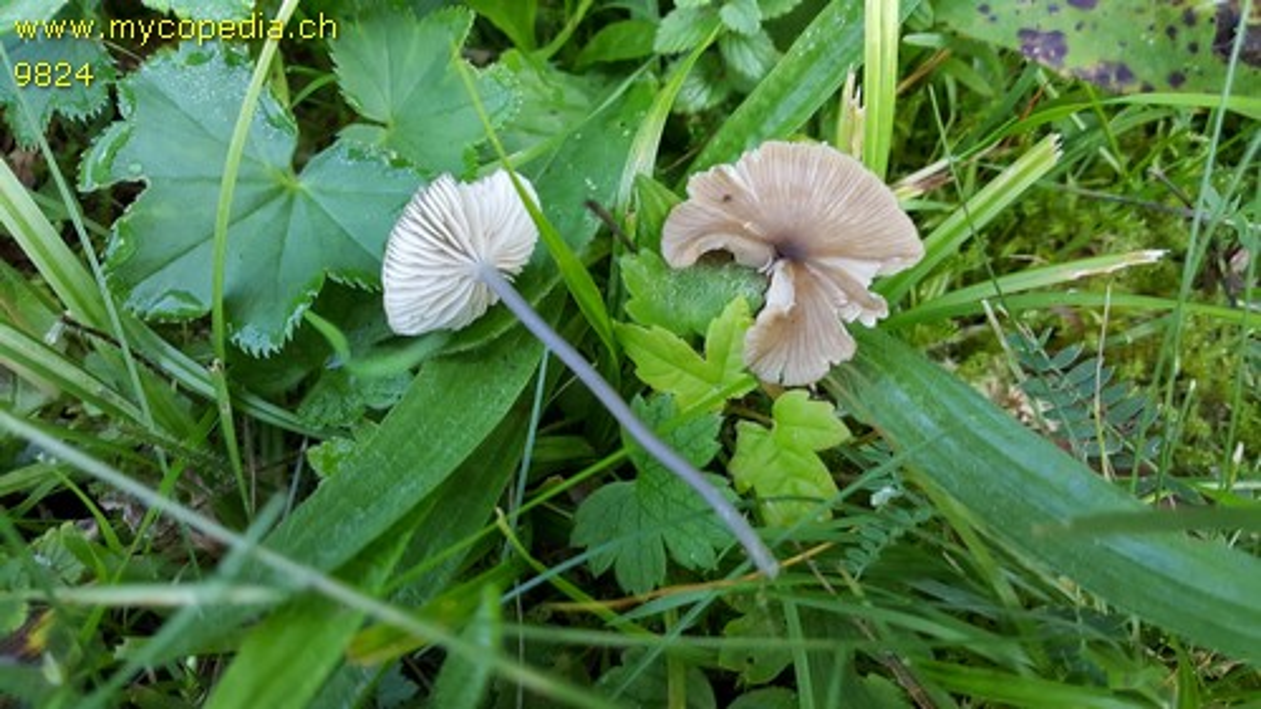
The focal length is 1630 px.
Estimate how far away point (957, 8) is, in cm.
30.0
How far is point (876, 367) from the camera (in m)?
0.267
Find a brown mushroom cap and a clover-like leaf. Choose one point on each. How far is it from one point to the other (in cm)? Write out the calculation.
Brown mushroom cap: pixel (798, 248), depth ≈ 26.0 cm
Clover-like leaf: pixel (263, 203), depth ≈ 27.0 cm
Difference across the image ≈ 8.8 cm
Depth difference = 27.0 - 26.0 = 1.0 cm
Distance = √(difference across the image² + depth difference²) = √(8.8² + 1.0²) = 8.9 cm
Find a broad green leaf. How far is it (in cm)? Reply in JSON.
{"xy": [402, 462], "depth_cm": 25.1}
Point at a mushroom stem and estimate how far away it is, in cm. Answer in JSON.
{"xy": [631, 420], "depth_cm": 24.4}
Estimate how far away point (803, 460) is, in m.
0.256
